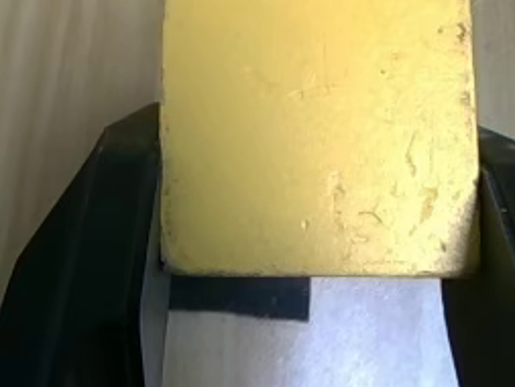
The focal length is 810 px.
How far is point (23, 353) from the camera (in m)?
0.075
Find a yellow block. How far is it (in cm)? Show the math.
Pixel: (322, 129)
Opposite edges: (161, 120), (474, 125)
Span in the image = sqrt((474 - 161)^2 + (125 - 120)^2) = 313 px
Real span: about 4.1 cm
Depth = focal length * real span / span in the image = 810 * 4.1 / 313 = 10.6 cm
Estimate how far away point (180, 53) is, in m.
0.107
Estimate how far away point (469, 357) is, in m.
0.102
